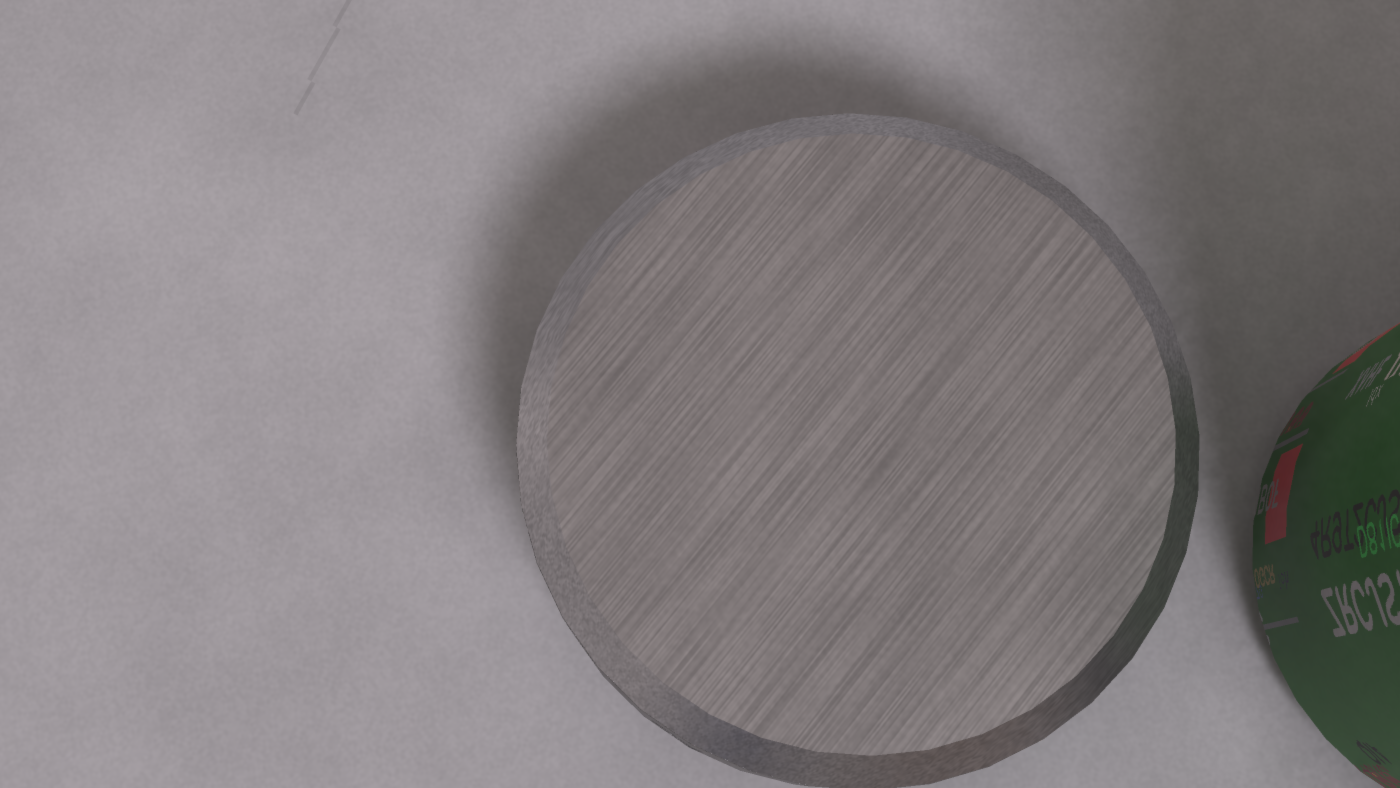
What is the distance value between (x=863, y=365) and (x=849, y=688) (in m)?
0.039

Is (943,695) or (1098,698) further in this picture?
(1098,698)

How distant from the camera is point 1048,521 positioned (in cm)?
24.1

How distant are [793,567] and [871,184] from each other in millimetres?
49

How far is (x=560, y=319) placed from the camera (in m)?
0.246

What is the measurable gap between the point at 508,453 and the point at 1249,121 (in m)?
0.117

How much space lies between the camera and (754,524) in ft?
0.789

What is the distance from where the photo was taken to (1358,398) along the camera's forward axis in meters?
0.241

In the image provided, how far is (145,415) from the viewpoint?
0.909 ft

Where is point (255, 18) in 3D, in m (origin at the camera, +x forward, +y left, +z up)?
(0.288, 0.064, 0.054)

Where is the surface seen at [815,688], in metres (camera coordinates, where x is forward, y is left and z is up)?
(0.237, -0.014, -0.035)

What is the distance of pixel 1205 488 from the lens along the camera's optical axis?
0.278 metres

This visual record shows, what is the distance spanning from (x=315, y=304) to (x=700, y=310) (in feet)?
0.212

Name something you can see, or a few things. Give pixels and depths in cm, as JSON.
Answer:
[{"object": "can", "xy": [857, 452], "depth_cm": 24.2}]

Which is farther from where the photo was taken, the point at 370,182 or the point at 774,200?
the point at 370,182

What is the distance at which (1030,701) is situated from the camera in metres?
0.237

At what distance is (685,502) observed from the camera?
241 mm
